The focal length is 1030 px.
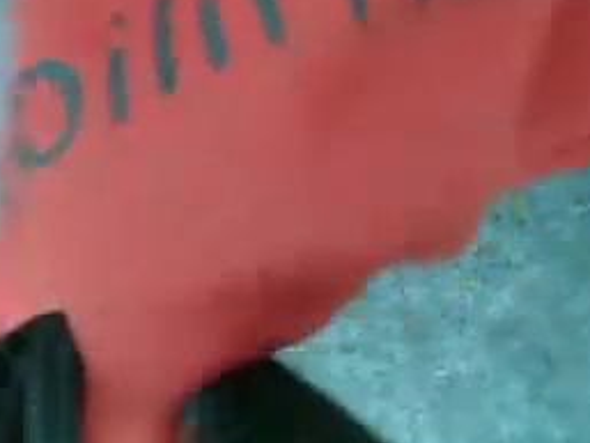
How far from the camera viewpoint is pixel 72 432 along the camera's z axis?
124mm

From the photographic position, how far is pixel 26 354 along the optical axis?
4.86 inches

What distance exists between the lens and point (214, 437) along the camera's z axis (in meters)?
0.115

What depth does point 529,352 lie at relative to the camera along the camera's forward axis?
8.07 inches

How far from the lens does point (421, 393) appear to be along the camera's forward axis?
0.206 metres

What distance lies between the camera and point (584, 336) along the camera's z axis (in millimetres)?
205

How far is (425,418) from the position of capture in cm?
20.8

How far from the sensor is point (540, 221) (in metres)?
0.196
